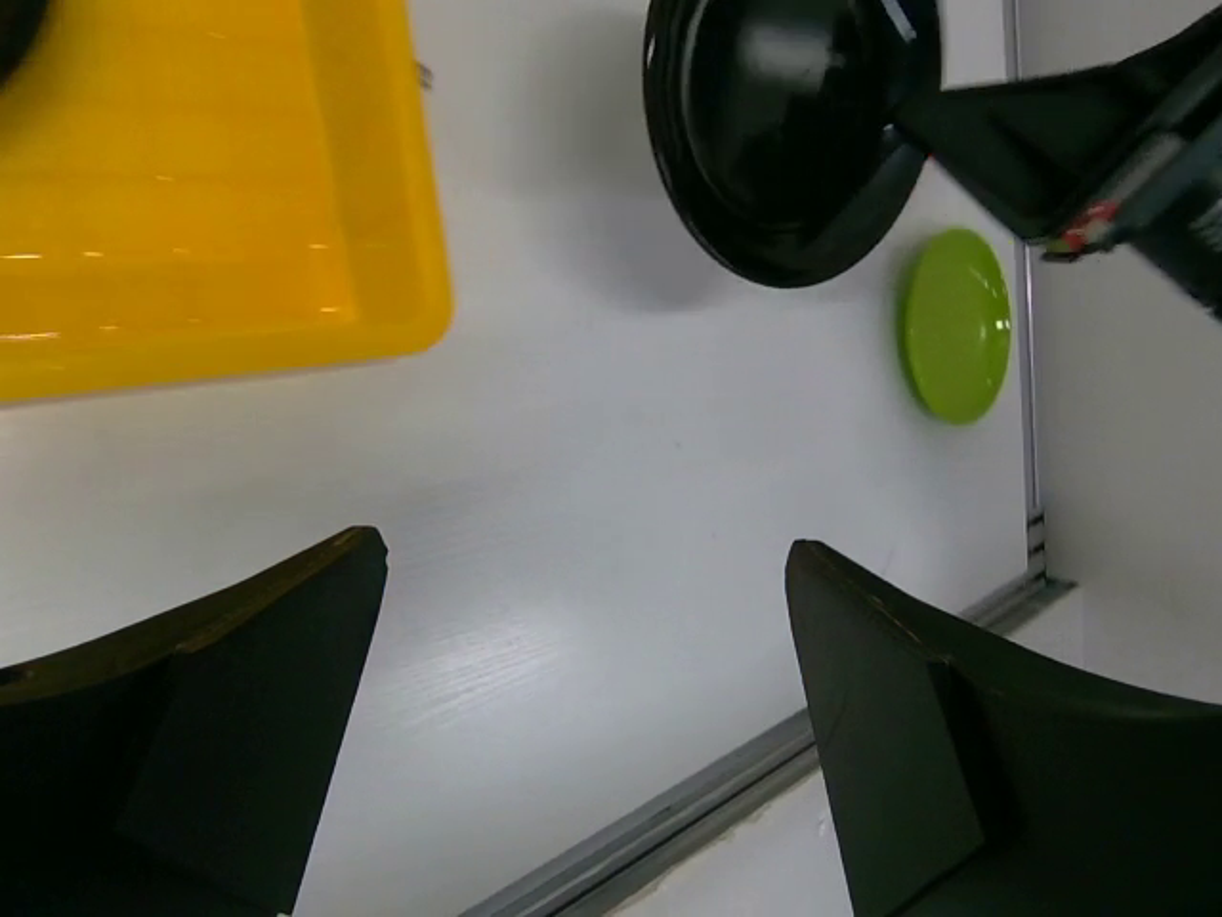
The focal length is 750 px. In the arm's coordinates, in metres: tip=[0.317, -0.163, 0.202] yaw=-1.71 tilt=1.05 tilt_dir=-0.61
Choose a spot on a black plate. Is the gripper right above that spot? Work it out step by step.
Black plate: pixel (791, 172)
Going straight down, the gripper lands at: (303, 503)
Error right in the image ≈ 0.156 m
Error up in the image ≈ 0.137 m
Image right, in the arm's axes = (cos(yaw), sin(yaw)) = (cos(-1.71), sin(-1.71)) = (-0.139, -0.990)
Image up, in the arm's axes = (-sin(yaw), cos(yaw)) = (0.990, -0.139)
Move = error right × image right + error up × image up = 0.156 × (-0.139, -0.990) + 0.137 × (0.990, -0.139) = (0.114, -0.173) m
Target = tip + move = (0.317, -0.163) + (0.114, -0.173) = (0.431, -0.336) m
Length of the move = √(0.114² + (-0.173)²) = 0.207 m
Lined up (within 0.02 m)? 0.207 ≥ 0.02, so no
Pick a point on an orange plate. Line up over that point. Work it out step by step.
Orange plate: pixel (218, 195)
Going straight down, the gripper lands at: (303, 503)
Error right in the image ≈ -0.033 m
Error up in the image ≈ 0.114 m
Image right, in the arm's axes = (cos(yaw), sin(yaw)) = (cos(-1.71), sin(-1.71)) = (-0.139, -0.990)
Image up, in the arm's axes = (-sin(yaw), cos(yaw)) = (0.990, -0.139)
Move = error right × image right + error up × image up = -0.033 × (-0.139, -0.990) + 0.114 × (0.990, -0.139) = (0.117, 0.017) m
Target = tip + move = (0.317, -0.163) + (0.117, 0.017) = (0.434, -0.146) m
Length of the move = √(0.117² + 0.017²) = 0.118 m
Lined up to begin with (within 0.02 m)? 0.118 ≥ 0.02, so no
